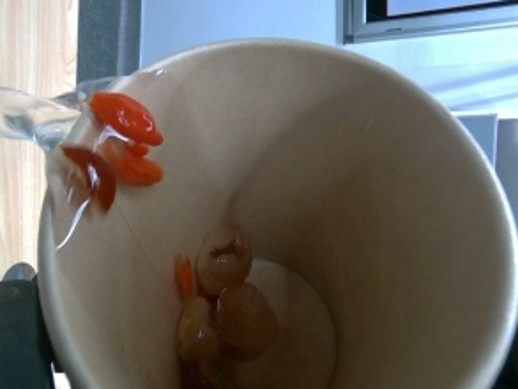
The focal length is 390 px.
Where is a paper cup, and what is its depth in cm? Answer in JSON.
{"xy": [313, 152], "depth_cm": 10.5}
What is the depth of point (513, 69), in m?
1.222
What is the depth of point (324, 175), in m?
0.109
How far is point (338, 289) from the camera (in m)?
0.124
